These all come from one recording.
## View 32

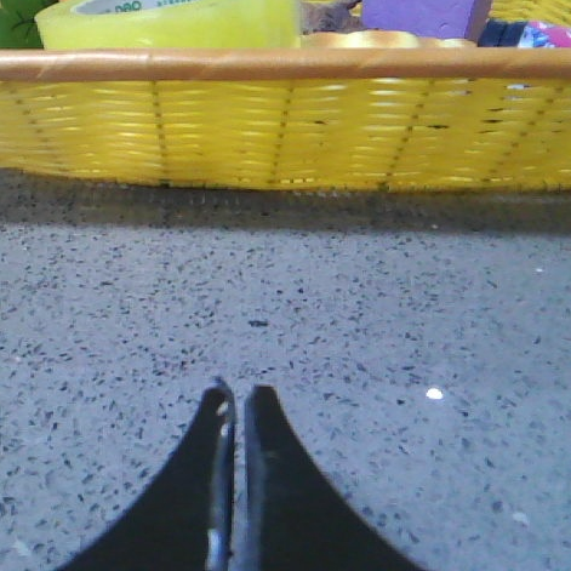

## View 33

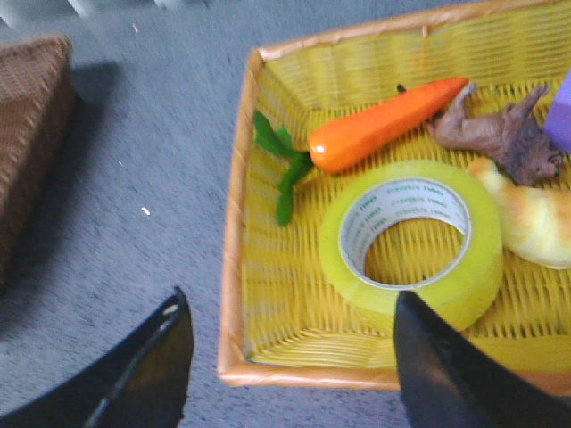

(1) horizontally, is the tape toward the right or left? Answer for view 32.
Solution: left
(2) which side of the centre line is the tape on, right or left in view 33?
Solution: right
